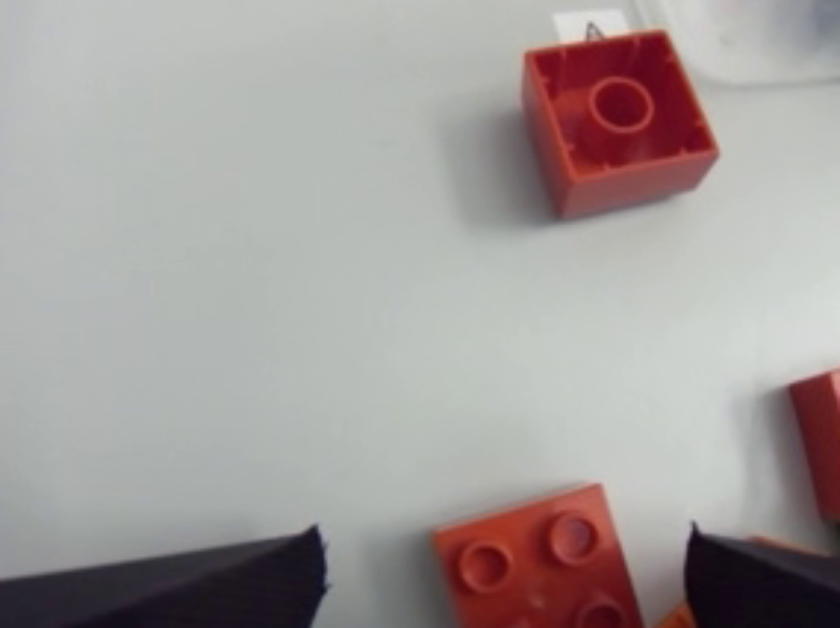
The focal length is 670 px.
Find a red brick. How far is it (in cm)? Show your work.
Location: (537, 588)
Edges: (455, 613), (622, 563)
Apparent span = sqrt((622 - 455)**2 + (613 - 563)**2) = 174 px
Physical span ~ 3.0 cm
Distance from the camera = focal length * physical span / apparent span = 670 * 3.0 / 174 = 11.6 cm
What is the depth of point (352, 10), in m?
0.149
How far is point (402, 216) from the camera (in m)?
0.141
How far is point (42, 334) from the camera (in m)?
0.136
